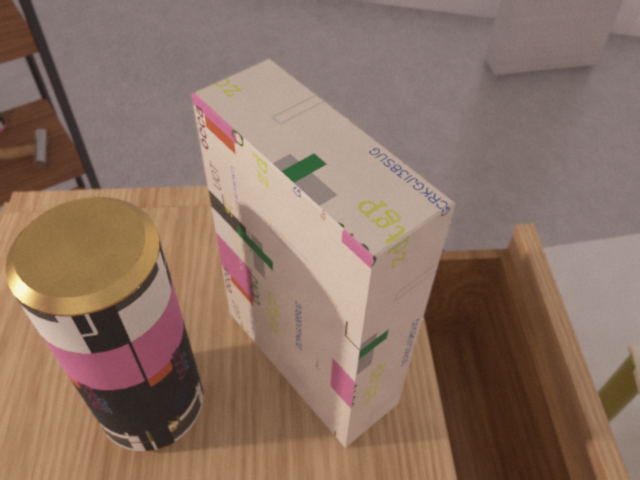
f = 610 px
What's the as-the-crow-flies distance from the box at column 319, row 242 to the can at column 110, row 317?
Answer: about 76 millimetres
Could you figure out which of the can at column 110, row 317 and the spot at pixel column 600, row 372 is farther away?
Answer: the spot at pixel column 600, row 372
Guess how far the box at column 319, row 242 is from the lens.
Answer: about 208 millimetres
